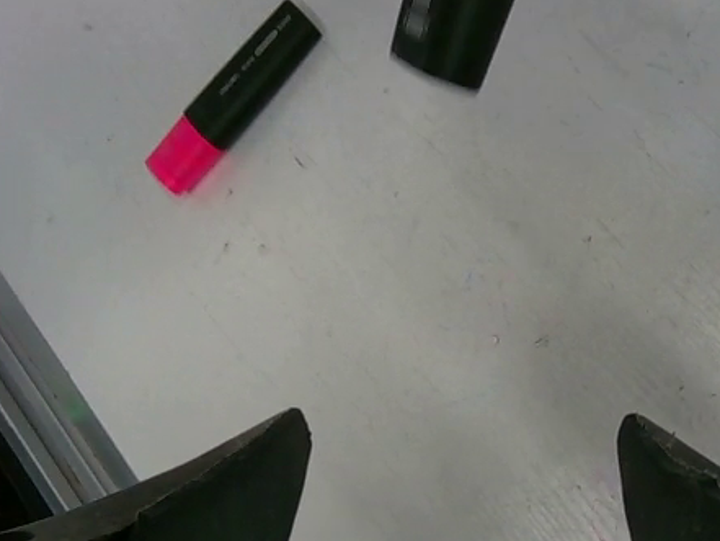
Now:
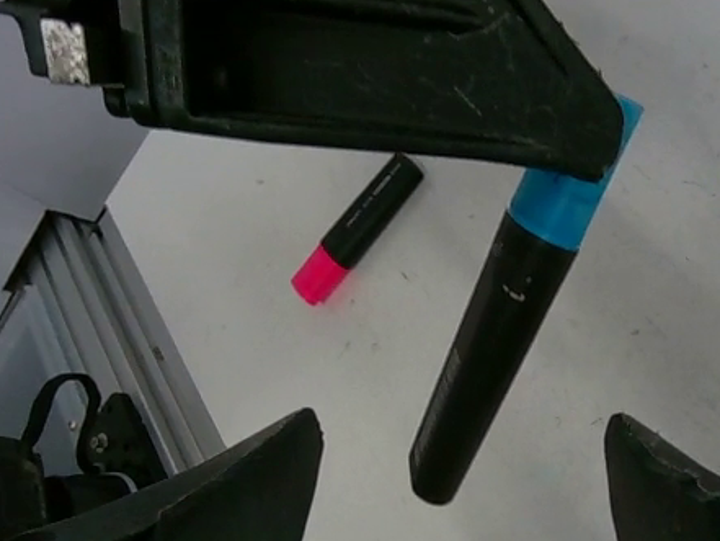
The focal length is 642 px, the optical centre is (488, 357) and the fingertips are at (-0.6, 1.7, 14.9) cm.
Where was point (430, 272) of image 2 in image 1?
[332, 158]
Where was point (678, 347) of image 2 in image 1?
[636, 257]
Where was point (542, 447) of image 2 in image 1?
[477, 367]
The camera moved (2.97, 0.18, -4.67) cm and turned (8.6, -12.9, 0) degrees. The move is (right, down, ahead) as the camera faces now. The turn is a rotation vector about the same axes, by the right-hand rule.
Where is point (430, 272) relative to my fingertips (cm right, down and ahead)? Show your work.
Same point in image 1: (332, 158)
Lens distortion: small
With the camera's turn undone = (332, 158) rotated by (-8.6, 12.9, 0) degrees = (482, 264)
Disparity in x = 482 - 430 = 52 px
Pixels from centre = 482 - 488 = -6 px
Depth = (focal length × move right - pixels from centre × move ahead) / disparity = (642 × 2.97 - (-6) × (-4.67)) / 52 = (1906.74 - 28.02) / 52 = 1878.72 / 52 = 36.1 cm
Right of the camera = (x - centre x) × depth / focal length = (430 - 488) × 36.1 / 642 = -3.3 cm
Down from the camera = (y - centre y) × depth / focal length = (272 - 357) × 36.1 / 642 = -4.8 cm
From the fingertips = (right, down, depth) - fingertips = (-3.3, -4.8, 36.1) - (-0.6, 1.7, 14.9) = (-2.7, -6.5, 21.2) cm
Between the fingers? no
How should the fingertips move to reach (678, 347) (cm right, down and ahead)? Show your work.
Same point in image 1: (636, 257)
Lens distortion: small
With the camera's turn undone = (636, 257) rotated by (-8.6, 12.9, 0) degrees = (797, 350)
Disparity in x = 797 - 678 = 119 px
Pixels from centre = 797 - 488 = 309 px
Depth = (focal length × move right - pixels from centre × move ahead) / disparity = (642 × 2.97 - 309 × (-4.67)) / 119 = (1906.74 - (-1443.03)) / 119 = 3349.77 / 119 = 28.1 cm
Right of the camera = (x - centre x) × depth / focal length = (678 - 488) × 28.1 / 642 = 8.3 cm
Down from the camera = (y - centre y) × depth / focal length = (347 - 357) × 28.1 / 642 = -0.4 cm
From the fingertips = (right, down, depth) - fingertips = (8.3, -0.4, 28.1) - (-0.6, 1.7, 14.9) = (8.9, -2.1, 13.2) cm
Between the fingers? no
